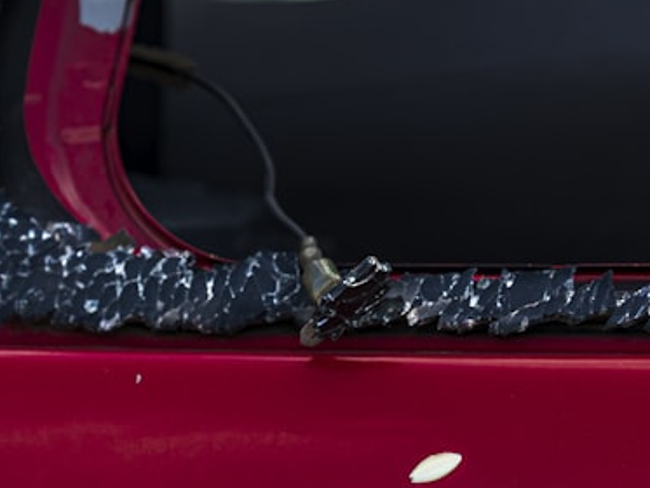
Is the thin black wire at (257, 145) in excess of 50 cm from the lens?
yep
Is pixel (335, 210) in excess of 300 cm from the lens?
nope
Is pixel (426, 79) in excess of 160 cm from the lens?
nope
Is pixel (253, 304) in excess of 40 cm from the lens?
yep
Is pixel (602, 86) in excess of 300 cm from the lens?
nope
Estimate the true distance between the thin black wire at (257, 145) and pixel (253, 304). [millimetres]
About 177 mm.
